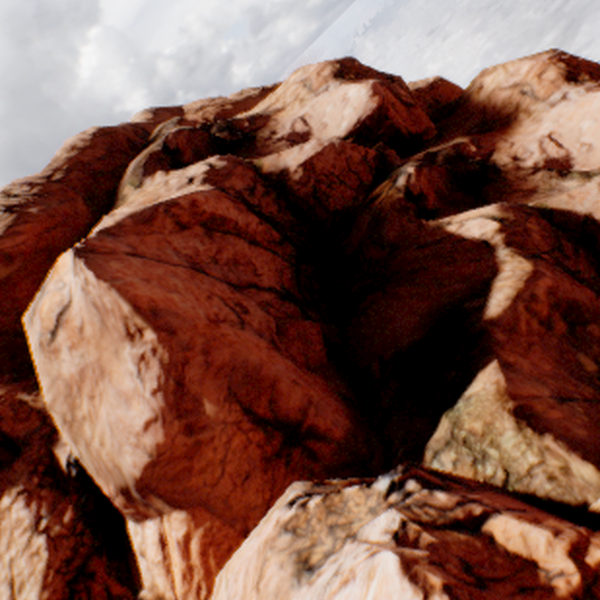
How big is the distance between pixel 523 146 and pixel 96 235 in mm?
22045

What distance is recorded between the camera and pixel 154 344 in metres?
20.5

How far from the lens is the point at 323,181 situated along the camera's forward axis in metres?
32.7

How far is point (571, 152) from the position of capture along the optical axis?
30310 millimetres

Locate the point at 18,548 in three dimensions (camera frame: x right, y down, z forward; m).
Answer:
(-10.88, 9.44, 27.28)

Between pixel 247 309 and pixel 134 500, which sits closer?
pixel 134 500

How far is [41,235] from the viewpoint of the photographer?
34.6 metres

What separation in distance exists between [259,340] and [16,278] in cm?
1656

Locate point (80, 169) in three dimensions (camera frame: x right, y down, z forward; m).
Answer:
(-13.55, -8.35, 39.29)

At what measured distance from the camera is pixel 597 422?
16.2 meters

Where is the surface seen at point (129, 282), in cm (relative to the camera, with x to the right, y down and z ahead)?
(-565, -75, 2161)

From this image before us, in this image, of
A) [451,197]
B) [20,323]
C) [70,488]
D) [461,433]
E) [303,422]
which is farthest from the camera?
[20,323]

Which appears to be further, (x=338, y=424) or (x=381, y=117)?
(x=381, y=117)

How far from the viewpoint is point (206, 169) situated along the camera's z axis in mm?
33083

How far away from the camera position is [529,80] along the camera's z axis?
115ft

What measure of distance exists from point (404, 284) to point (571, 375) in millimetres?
8331

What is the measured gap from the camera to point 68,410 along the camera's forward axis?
2493 cm

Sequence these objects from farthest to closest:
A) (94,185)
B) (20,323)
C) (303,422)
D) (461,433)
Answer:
(94,185) > (20,323) > (303,422) > (461,433)

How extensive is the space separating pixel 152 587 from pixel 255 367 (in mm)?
9640

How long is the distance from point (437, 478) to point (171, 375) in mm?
9445

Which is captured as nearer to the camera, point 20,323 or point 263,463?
point 263,463

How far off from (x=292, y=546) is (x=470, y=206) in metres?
20.9

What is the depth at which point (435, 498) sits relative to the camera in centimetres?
1289
